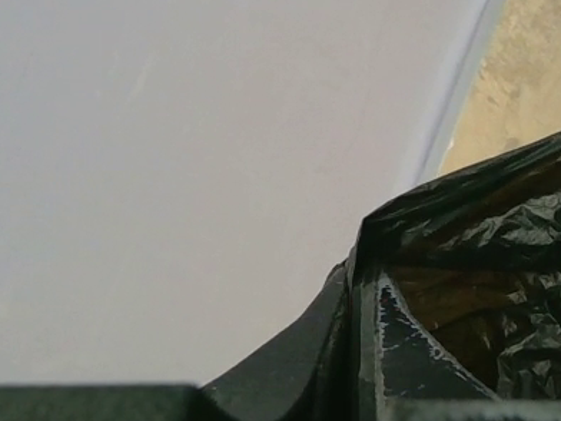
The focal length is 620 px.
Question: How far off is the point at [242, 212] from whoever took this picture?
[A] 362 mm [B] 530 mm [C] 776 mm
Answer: [B]

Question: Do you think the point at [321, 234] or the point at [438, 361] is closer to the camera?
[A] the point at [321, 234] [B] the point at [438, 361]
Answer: [B]

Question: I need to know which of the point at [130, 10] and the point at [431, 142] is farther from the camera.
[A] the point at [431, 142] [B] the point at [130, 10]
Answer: [A]

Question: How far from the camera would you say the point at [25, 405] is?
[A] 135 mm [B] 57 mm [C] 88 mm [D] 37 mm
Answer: [D]

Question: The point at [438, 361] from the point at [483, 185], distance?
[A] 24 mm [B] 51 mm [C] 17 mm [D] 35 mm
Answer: [B]

